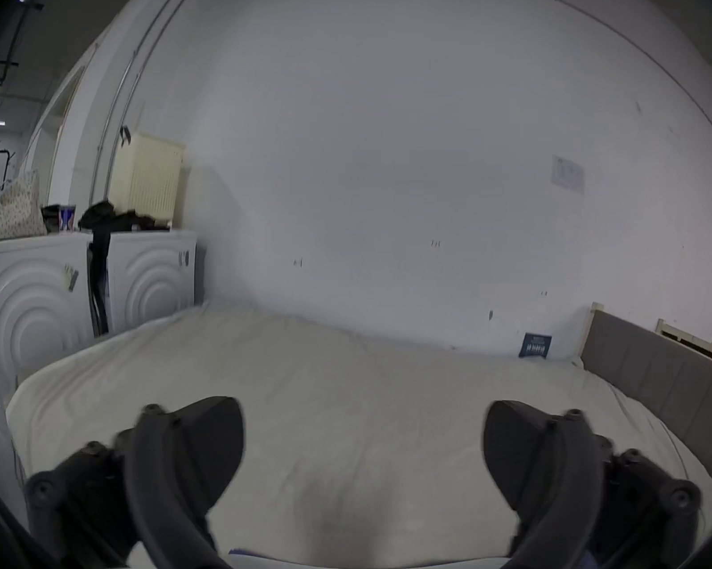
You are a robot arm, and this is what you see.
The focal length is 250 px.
Question: Give me the direct distance from point (411, 331) to point (292, 237).
a: 29.8 cm
b: 45.2 cm
c: 68.4 cm
Answer: c

Question: Determine the distance from point (421, 325) to point (260, 210).
a: 170.3 cm
b: 90.1 cm
c: 321.6 cm
Answer: b

Question: Camera-to-point (292, 237) range?
a: 205.1 cm
b: 110.8 cm
Answer: b

Question: how about point (463, 229), is it farther than 50 cm from the camera
a: No
b: Yes
Answer: b

Question: If I'm looking through this camera, how far away is point (245, 241)?
a: 76.4 cm
b: 36.8 cm
c: 53.0 cm
d: 109.9 cm
Answer: d

Question: Could you tell me how far apart point (425, 284) and point (463, 229) really are?
a: 29.3 cm
b: 20.6 cm
Answer: a

